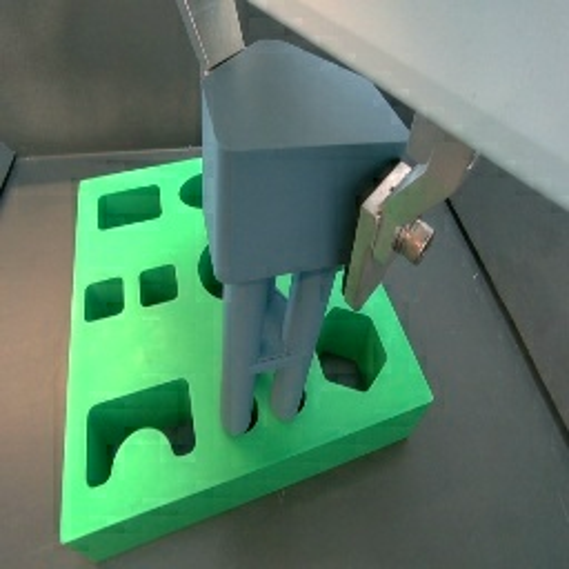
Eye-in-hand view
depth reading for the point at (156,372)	22.8 centimetres.
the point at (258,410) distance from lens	22.0 centimetres.
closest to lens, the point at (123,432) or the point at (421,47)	The point at (421,47).
